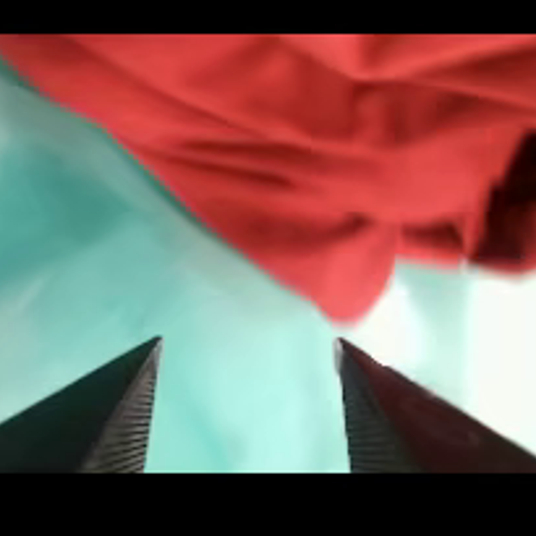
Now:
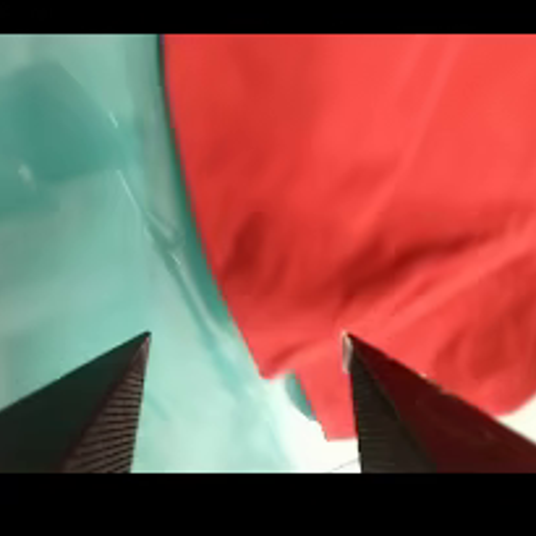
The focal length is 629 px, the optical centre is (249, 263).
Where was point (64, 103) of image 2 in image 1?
out of view
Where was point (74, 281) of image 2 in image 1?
out of view
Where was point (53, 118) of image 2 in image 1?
out of view
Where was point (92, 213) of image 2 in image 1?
out of view
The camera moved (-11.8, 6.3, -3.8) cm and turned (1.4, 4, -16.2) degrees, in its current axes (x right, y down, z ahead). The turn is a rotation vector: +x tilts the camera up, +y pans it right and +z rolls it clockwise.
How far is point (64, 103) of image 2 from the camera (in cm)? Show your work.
Same point in image 1: out of view, so can't triangulate
Estimated depth ~ 20.3 cm
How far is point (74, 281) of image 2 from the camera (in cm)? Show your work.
Same point in image 1: out of view, so can't triangulate
Estimated depth ~ 22.9 cm
